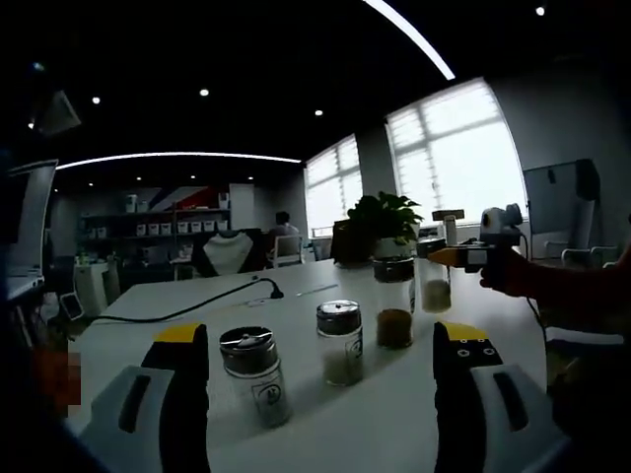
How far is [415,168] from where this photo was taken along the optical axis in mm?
2466

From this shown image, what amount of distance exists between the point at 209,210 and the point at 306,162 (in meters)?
2.546

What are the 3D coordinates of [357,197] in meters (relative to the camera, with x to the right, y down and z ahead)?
(0.584, -0.637, 3.402)

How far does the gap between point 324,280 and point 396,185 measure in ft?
7.663

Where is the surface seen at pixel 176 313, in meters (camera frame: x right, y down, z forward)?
(-0.321, 0.173, 0.350)

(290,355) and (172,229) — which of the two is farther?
(172,229)

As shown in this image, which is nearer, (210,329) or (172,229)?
(210,329)

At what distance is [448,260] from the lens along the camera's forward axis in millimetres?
267

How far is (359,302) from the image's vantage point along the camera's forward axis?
0.469m

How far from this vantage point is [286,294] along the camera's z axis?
23.39 inches

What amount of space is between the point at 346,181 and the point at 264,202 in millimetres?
2664

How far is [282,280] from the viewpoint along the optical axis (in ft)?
2.643

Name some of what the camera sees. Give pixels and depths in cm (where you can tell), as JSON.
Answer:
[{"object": "potted plant", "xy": [380, 225], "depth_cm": 100.2}, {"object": "black cable", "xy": [190, 307]}]

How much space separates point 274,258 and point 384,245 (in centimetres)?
198.2

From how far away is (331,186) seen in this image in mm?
3908

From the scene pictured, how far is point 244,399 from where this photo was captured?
115 mm

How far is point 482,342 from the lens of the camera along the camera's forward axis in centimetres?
6.7

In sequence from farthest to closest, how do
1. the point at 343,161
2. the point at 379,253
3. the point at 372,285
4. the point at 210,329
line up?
the point at 343,161, the point at 379,253, the point at 372,285, the point at 210,329
